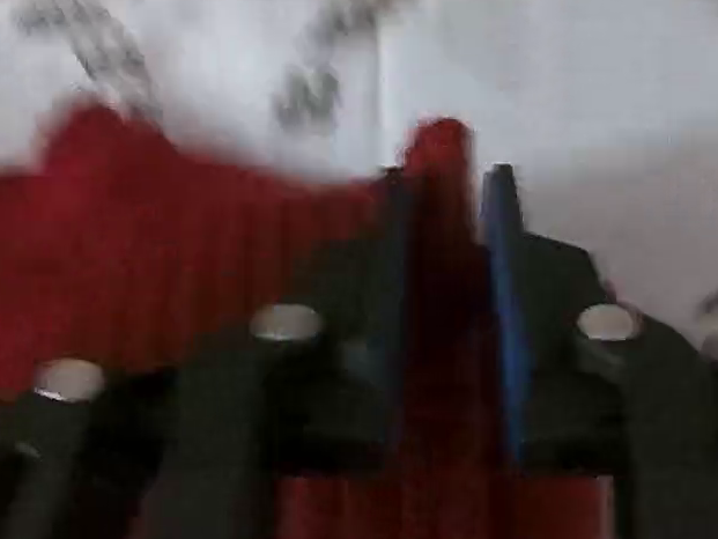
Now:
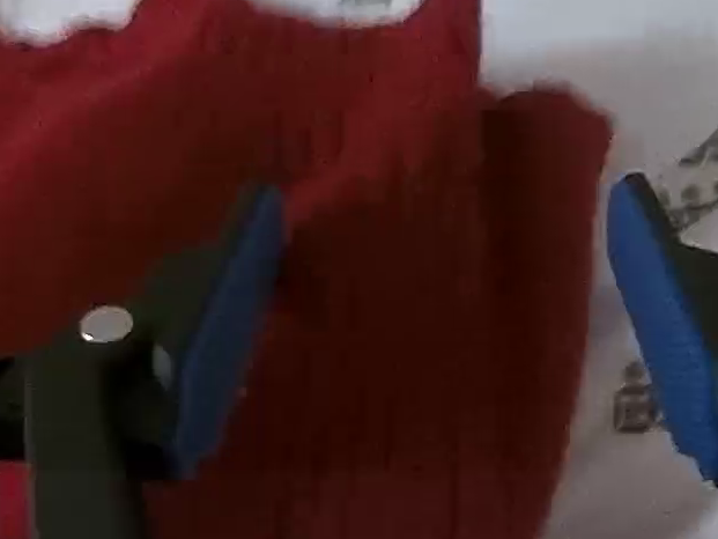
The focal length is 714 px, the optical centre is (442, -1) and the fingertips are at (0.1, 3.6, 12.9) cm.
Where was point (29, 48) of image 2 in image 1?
out of view
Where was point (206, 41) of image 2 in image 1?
[122, 194]
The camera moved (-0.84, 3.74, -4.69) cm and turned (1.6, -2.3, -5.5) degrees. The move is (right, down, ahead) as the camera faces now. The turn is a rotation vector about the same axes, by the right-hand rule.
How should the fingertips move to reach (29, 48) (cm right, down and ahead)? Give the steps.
Match in image 1: out of view, so can't triangulate
Depth ≈ 23.3 cm
Right of the camera ≈ -15.4 cm
Down from the camera ≈ 1.8 cm
From the fingertips = (right, down, depth) − fingertips = (-15.4, 1.8, 23.3) − (0.1, 3.6, 12.9) = (-15.5, -1.8, 10.4) cm
Between the fingers? no
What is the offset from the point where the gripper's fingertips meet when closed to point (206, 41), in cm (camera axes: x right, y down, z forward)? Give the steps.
Match in image 1: (122, 194)
Lens distortion: too large to triangulate
Depth ≈ 20.3 cm
Right of the camera ≈ -7.0 cm
Down from the camera ≈ 1.2 cm
From the fingertips = (right, down, depth) − fingertips = (-7.0, 1.2, 20.3) − (0.1, 3.6, 12.9) = (-7.1, -2.4, 7.4) cm
Between the fingers? no
